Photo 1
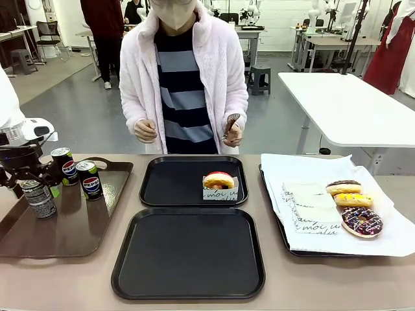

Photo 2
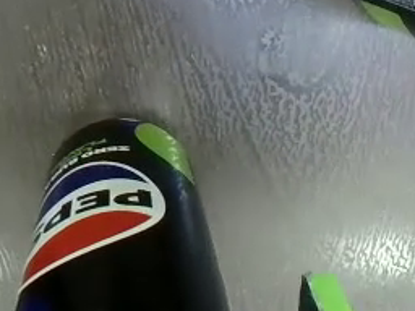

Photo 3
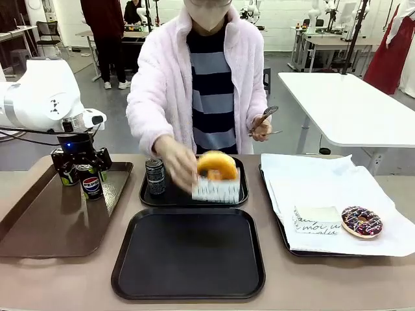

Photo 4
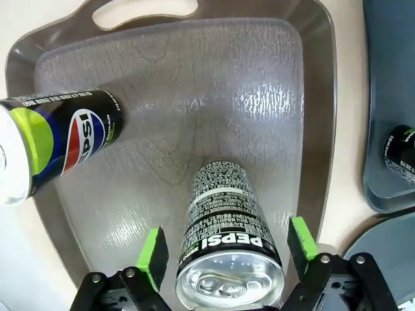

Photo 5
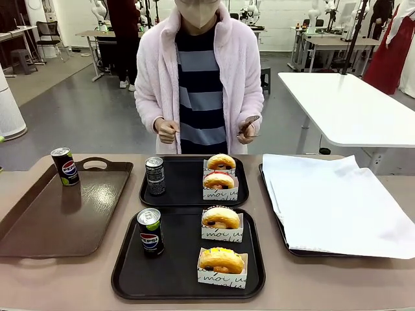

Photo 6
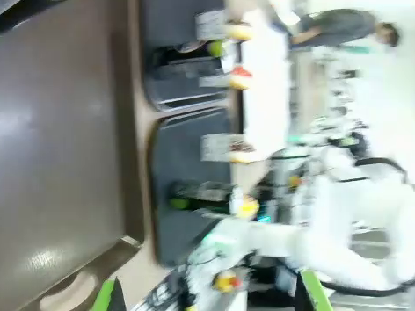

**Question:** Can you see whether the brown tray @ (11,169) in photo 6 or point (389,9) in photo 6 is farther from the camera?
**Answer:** point (389,9) in photo 6

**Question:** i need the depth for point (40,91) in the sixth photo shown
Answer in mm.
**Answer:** 302

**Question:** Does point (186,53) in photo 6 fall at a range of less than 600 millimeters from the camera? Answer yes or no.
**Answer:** Yes.

